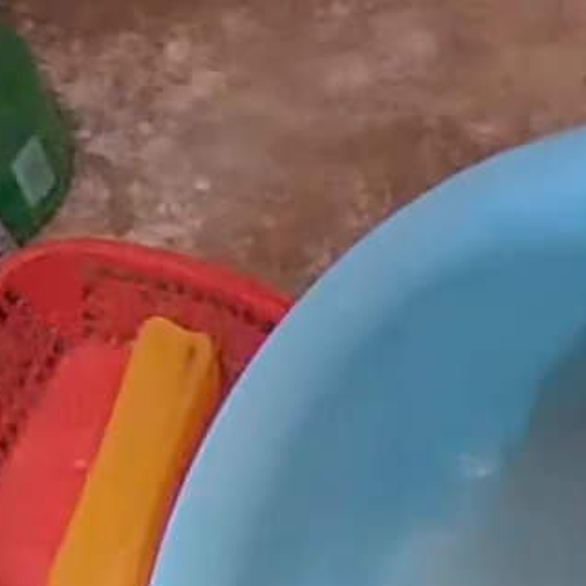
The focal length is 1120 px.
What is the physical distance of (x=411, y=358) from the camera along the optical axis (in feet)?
1.236

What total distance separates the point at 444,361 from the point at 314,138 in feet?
0.571

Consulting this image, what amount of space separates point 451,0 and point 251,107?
0.390 ft

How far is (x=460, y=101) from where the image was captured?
528 millimetres

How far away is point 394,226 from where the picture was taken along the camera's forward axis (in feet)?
1.170

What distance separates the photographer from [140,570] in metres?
0.387

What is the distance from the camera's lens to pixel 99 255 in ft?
1.457

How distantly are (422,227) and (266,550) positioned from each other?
11.0 centimetres

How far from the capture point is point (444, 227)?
14.19 inches

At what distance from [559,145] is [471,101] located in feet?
0.547

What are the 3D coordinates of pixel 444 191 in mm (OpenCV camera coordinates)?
(49, -33, 360)

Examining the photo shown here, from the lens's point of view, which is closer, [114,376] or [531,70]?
[114,376]

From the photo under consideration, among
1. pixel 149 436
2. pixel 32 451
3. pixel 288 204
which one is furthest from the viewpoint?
pixel 288 204

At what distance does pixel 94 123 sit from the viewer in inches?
21.28

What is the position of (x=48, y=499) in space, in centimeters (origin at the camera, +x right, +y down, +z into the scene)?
(-9.5, 8.0, 45.8)

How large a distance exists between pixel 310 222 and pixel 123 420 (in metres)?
0.144

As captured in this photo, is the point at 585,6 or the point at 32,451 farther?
the point at 585,6

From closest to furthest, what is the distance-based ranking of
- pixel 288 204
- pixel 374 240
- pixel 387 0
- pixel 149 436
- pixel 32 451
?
pixel 374 240 → pixel 149 436 → pixel 32 451 → pixel 288 204 → pixel 387 0

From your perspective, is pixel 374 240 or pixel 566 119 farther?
pixel 566 119

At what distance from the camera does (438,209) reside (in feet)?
1.179

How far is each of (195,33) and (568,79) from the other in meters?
0.189

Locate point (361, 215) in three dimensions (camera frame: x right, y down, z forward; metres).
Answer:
(0.031, -0.035, 0.503)

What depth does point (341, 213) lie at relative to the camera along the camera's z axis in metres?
0.505
